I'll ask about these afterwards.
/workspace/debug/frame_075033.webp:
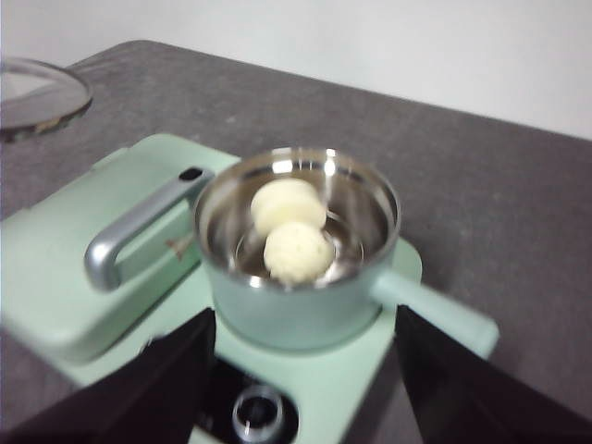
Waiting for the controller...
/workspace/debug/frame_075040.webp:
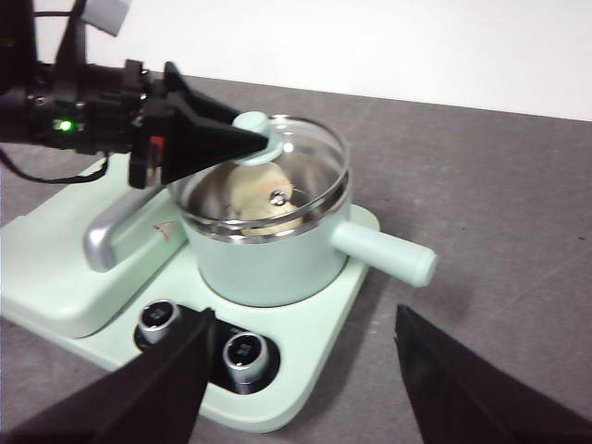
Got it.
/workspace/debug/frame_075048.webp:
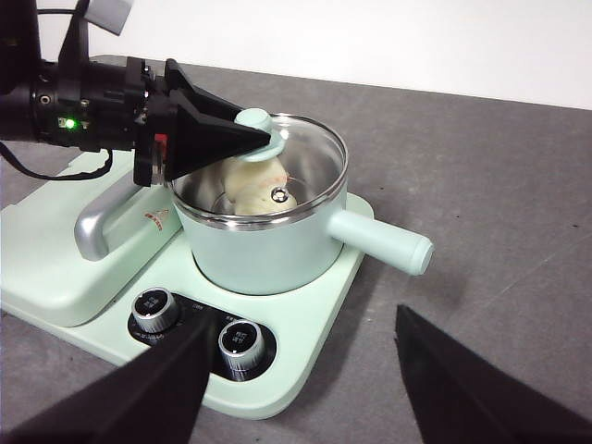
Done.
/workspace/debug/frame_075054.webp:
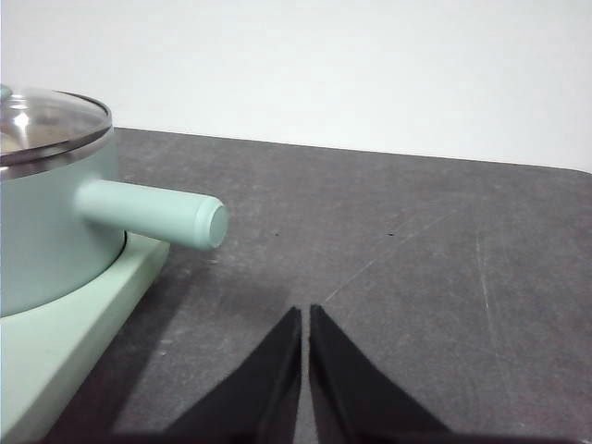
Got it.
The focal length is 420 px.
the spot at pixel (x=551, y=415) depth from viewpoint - 271 mm
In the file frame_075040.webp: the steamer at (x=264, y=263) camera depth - 331 mm
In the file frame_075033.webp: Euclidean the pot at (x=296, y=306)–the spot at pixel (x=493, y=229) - 319 mm
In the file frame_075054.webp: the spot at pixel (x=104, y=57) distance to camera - 692 mm
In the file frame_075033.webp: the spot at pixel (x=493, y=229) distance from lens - 492 mm
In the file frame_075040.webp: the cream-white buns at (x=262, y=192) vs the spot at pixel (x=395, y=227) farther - the spot at pixel (x=395, y=227)
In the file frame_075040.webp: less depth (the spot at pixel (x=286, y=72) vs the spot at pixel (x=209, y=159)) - the spot at pixel (x=209, y=159)
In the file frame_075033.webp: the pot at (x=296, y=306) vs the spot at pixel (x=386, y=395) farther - the spot at pixel (x=386, y=395)
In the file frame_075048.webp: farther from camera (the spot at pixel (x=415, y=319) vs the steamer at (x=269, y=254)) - the steamer at (x=269, y=254)
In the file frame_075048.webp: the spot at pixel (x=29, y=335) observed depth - 419 mm
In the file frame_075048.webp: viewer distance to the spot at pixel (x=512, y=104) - 691 mm
